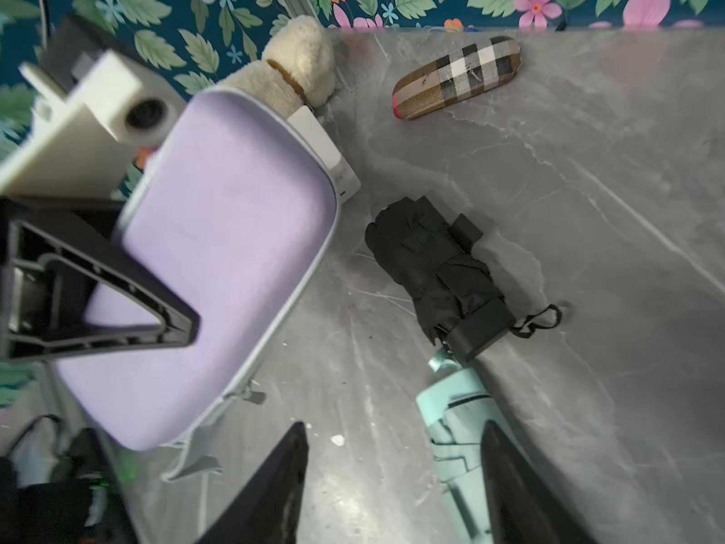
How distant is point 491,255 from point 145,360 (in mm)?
279

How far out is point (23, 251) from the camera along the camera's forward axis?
0.476ft

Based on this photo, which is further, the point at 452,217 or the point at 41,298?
the point at 452,217

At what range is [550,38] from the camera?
0.364m

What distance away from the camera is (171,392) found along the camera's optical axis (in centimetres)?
16.1

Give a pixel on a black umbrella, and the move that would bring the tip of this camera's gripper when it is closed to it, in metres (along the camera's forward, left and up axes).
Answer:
(440, 274), offset (0.167, -0.062, 0.047)

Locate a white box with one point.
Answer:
(326, 150)

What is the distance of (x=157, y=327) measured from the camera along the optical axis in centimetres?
15.3

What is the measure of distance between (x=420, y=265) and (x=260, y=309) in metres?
0.162

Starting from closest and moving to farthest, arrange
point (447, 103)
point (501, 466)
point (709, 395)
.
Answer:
point (501, 466) → point (709, 395) → point (447, 103)

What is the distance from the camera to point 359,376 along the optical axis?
311 mm

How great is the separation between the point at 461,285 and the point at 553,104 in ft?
0.789

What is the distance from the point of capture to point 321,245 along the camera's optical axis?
140 mm

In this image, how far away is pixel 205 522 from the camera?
12.81 inches

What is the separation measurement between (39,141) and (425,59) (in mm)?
463

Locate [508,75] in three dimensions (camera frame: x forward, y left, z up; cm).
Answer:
(33.6, -16.9, 21.2)

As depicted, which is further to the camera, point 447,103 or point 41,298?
point 447,103

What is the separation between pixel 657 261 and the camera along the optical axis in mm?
231

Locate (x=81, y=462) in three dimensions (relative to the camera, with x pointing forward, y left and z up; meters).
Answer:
(0.423, 0.357, -0.226)
